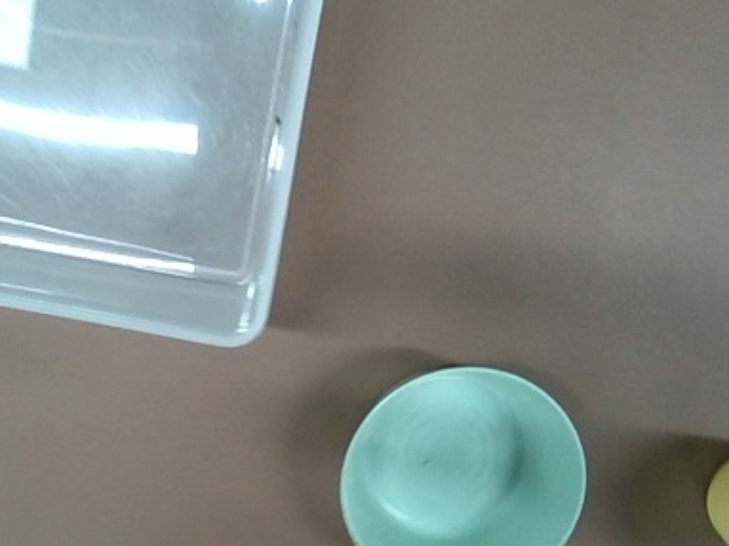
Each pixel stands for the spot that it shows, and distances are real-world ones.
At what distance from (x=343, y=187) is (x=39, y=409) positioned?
0.660ft

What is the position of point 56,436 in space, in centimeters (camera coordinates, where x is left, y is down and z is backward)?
(16.7, 8.8, -38.0)

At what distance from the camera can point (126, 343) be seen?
0.38 meters

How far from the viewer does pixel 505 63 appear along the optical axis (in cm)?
38.1

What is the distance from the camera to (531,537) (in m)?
0.38

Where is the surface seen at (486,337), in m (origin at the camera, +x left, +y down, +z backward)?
(-0.063, 0.035, -0.397)

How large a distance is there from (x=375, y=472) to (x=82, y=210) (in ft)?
0.68

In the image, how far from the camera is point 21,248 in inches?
14.59

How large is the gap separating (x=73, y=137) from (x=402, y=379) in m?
0.21

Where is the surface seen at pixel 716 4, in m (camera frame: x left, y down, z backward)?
(-0.172, -0.131, -0.388)

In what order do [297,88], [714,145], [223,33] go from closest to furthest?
[297,88], [223,33], [714,145]

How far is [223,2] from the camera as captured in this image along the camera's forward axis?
1.196 ft

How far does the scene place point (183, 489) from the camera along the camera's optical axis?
0.39 metres

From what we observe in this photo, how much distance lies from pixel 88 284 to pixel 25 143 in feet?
0.29

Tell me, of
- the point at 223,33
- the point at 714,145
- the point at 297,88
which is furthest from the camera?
the point at 714,145

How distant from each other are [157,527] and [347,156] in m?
0.23

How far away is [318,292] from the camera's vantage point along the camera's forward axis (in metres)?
0.39

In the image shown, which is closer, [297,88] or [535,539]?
[297,88]

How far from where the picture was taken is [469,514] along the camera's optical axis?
0.41 metres

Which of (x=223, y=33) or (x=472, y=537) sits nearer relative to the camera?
(x=223, y=33)

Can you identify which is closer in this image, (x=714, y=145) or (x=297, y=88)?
(x=297, y=88)

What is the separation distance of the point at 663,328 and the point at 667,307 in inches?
0.44

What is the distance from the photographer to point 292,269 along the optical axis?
0.38 m
